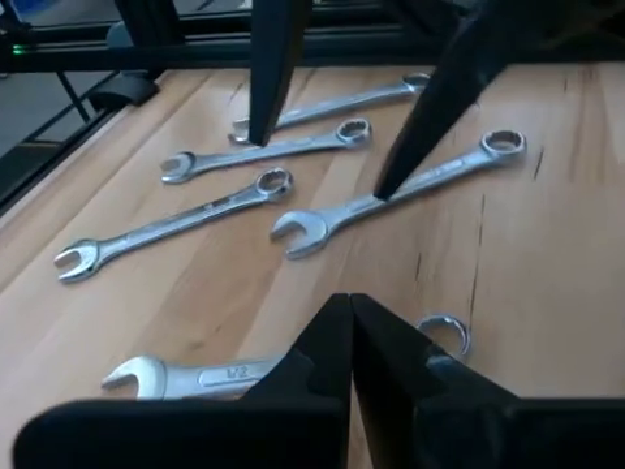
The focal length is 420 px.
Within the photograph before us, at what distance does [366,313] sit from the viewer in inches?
3.60

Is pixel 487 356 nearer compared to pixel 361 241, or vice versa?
pixel 487 356

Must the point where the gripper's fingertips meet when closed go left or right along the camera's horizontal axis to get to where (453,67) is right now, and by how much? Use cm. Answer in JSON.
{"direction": "right", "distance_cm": 2.5}

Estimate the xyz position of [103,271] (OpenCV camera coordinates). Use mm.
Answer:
(-99, 18, 197)

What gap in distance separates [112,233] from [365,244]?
13.0 cm

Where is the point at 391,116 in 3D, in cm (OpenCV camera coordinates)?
(4.5, -6.8, 24.3)

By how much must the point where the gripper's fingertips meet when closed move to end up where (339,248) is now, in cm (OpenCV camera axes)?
(0.2, -1.3, 7.3)

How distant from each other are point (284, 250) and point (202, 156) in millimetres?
94

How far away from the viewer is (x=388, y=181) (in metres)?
0.118

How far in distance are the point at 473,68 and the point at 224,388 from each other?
0.124m

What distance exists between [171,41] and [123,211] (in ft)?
0.598

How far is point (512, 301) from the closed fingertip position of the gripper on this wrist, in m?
0.074

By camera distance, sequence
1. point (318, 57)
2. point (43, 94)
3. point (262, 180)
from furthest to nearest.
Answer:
point (43, 94)
point (318, 57)
point (262, 180)

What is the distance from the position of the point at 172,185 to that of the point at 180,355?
0.109m

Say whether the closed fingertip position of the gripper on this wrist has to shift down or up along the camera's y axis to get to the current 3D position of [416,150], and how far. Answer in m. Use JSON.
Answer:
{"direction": "up", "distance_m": 0.042}

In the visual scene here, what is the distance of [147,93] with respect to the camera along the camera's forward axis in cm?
31.5

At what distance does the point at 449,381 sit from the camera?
0.063 meters

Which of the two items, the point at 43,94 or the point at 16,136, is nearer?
the point at 16,136

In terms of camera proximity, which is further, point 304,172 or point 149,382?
point 304,172

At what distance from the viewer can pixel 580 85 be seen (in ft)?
0.762

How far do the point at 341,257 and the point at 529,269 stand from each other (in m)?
0.072

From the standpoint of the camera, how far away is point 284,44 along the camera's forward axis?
0.105 m

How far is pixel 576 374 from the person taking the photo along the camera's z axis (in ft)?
0.422

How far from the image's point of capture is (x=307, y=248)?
182 millimetres

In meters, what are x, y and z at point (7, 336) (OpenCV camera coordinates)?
(-0.132, 0.044, 0.179)

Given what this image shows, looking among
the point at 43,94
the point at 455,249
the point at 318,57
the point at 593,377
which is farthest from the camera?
the point at 43,94

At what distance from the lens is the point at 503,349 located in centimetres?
13.8
